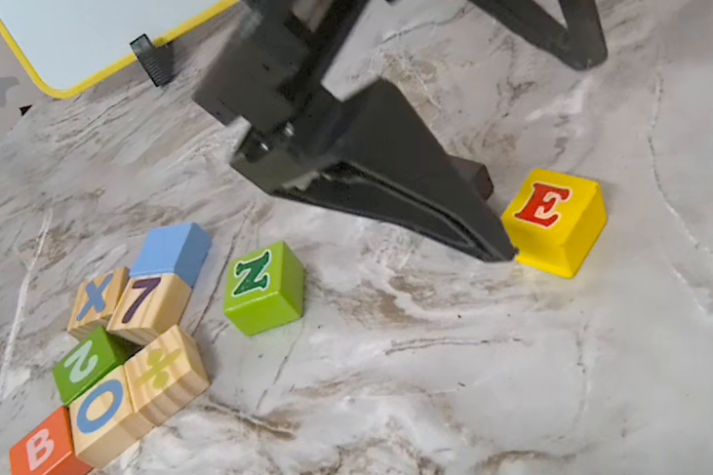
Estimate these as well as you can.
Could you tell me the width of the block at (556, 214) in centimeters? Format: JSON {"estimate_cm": 3.4}
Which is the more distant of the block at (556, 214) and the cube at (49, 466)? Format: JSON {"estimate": "cube"}
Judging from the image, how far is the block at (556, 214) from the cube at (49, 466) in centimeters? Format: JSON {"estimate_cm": 22.7}
